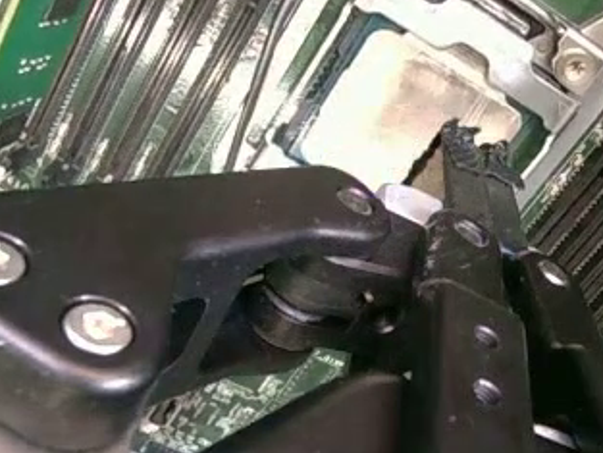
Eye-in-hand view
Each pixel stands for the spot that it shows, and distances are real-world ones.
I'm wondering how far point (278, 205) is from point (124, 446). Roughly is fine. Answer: around 4 cm
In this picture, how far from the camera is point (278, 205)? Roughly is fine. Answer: around 11 cm
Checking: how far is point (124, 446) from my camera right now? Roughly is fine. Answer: around 7 cm
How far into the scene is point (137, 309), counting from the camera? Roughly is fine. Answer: around 8 cm
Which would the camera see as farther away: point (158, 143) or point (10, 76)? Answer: point (158, 143)
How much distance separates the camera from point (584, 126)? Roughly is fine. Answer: around 18 cm
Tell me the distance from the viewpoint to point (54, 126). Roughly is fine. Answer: around 19 cm
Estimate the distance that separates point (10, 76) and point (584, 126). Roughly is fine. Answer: around 13 cm
